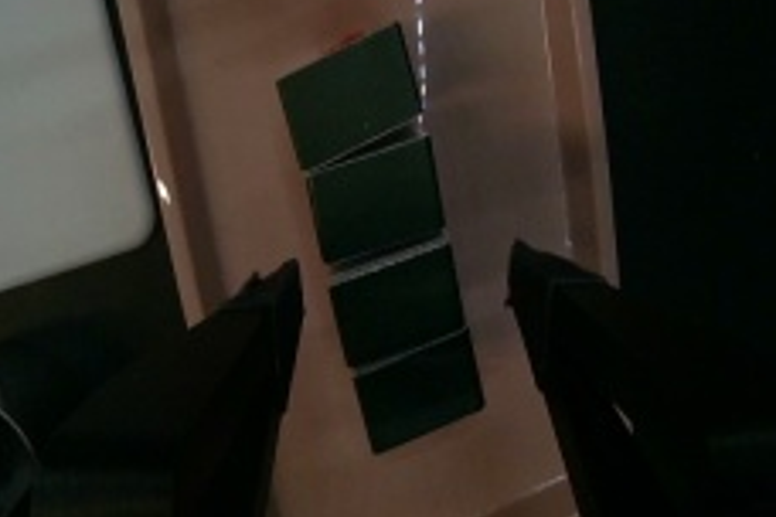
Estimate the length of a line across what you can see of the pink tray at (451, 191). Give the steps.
Actual span ~ 16.3 cm
Edge pixels: (166, 225), (608, 173)
Span in pixels = sqrt((608 - 166)**2 + (225 - 173)**2) = 445 px
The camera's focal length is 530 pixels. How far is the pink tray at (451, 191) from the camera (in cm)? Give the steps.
Distance = focal length * actual span / span in pixels = 530 * 16.3 / 445 = 19.4 cm
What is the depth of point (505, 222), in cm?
20.8
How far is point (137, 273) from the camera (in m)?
0.199
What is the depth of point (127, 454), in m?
0.071
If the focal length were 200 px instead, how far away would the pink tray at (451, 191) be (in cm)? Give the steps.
Distance = focal length * actual span / span in pixels = 200 * 16.3 / 445 = 7.3 cm
